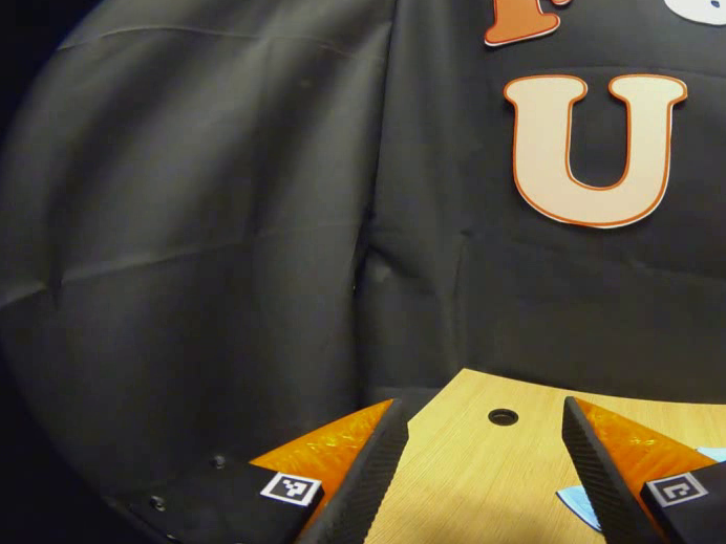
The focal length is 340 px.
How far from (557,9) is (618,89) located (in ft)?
0.895

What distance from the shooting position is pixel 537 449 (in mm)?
417

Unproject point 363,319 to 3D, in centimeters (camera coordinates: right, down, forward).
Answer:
(-0.2, 10.6, 66.9)

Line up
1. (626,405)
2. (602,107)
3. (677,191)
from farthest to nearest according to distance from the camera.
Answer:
(626,405) → (602,107) → (677,191)

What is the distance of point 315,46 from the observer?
499mm

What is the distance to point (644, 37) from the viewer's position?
0.291 m

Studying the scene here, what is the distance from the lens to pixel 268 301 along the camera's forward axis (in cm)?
54.9

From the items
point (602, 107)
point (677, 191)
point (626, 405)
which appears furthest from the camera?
point (626, 405)

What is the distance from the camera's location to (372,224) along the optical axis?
659mm

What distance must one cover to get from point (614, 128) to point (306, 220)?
0.563m

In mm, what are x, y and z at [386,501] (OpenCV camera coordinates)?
(-5, 349, 359)

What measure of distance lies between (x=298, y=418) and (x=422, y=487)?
28.9cm

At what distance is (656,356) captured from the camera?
0.425 m

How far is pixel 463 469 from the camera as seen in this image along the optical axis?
408mm

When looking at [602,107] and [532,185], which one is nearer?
[602,107]

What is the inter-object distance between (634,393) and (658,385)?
0.056 meters

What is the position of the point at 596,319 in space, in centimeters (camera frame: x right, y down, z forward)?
(42.2, 10.8, 50.4)

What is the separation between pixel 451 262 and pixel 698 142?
0.554 metres

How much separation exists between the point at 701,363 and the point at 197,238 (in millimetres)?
897

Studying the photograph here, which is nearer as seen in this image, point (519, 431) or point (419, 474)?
point (419, 474)

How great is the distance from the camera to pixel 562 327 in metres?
0.562

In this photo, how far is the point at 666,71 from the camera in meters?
0.287
